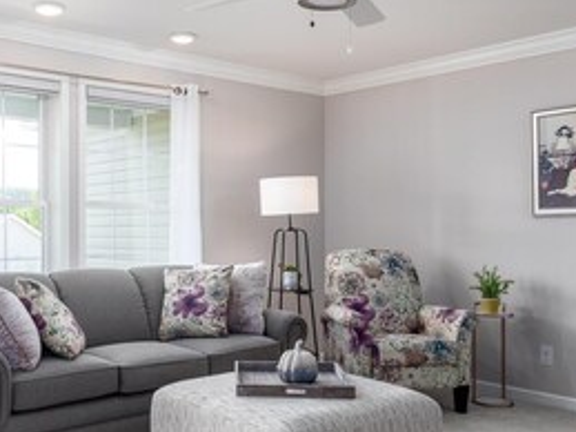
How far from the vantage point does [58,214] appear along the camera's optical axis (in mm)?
4676

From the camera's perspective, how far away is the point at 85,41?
4.77m

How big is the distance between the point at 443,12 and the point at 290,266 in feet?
7.37

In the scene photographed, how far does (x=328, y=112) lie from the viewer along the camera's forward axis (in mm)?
6389

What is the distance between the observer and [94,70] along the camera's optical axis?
16.0 ft

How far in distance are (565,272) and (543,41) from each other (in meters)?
1.46

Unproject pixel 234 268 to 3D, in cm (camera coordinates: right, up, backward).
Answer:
(-35, -34, -480)

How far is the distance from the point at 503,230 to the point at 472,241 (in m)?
0.24

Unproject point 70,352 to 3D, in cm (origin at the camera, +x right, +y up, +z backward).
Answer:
(-111, -69, -368)

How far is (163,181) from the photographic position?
527 cm

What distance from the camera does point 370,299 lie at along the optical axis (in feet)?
16.6

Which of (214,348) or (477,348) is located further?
(477,348)

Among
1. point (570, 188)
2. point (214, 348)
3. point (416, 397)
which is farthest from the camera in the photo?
point (570, 188)

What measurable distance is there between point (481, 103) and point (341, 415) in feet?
10.7

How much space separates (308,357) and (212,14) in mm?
2229

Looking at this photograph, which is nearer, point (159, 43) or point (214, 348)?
point (214, 348)

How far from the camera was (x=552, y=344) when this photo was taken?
5072 mm

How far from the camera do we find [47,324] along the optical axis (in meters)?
3.70

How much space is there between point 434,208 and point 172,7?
2467 mm

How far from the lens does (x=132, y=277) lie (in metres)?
4.64

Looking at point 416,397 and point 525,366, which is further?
point 525,366

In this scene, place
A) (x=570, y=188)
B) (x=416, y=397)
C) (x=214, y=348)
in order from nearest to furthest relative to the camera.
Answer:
1. (x=416, y=397)
2. (x=214, y=348)
3. (x=570, y=188)

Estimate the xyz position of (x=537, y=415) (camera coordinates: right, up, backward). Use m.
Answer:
(1.53, -1.24, -4.77)
